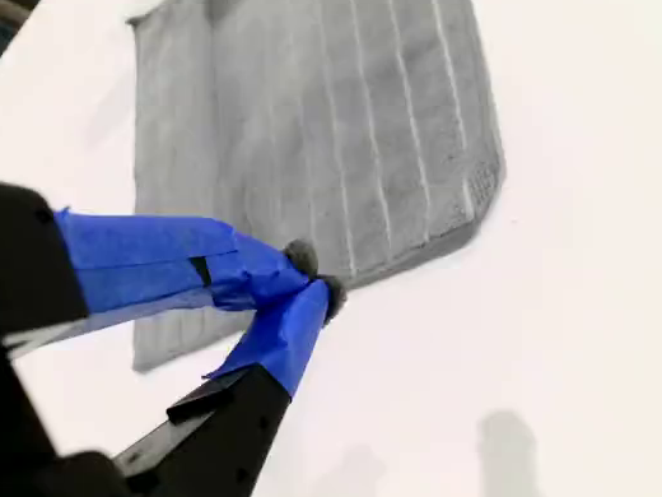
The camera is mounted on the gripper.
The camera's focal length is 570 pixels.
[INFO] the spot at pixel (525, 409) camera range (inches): 8.6
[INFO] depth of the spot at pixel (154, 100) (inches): 17.5
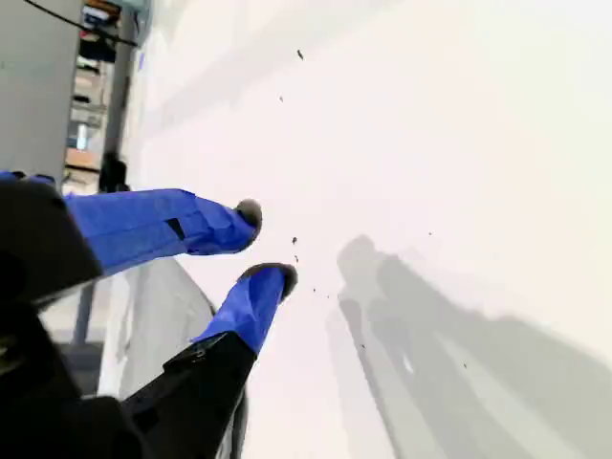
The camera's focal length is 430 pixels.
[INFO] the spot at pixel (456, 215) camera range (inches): 4.5
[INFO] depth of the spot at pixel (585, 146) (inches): 3.5
